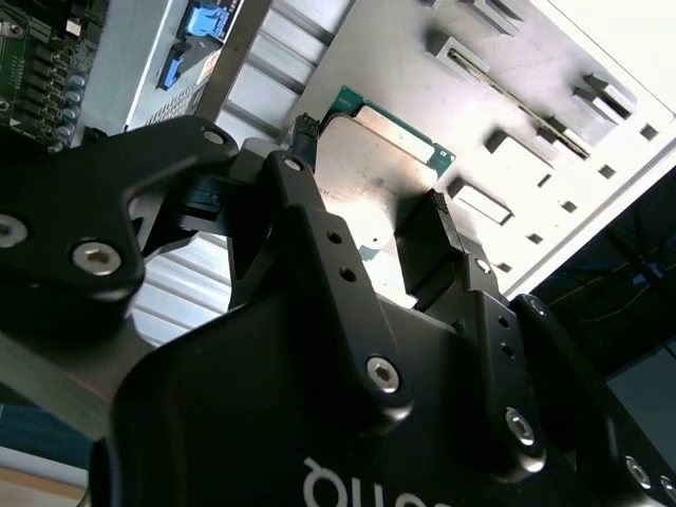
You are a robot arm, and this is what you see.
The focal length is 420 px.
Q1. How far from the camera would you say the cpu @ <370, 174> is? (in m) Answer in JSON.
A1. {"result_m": 0.147}

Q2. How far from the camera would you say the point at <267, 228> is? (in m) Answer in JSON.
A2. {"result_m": 0.104}

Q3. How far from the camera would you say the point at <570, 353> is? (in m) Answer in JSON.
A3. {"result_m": 0.110}

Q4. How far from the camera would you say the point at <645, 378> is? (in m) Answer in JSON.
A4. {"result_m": 1.196}

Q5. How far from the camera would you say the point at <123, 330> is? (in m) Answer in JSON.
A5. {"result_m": 0.068}

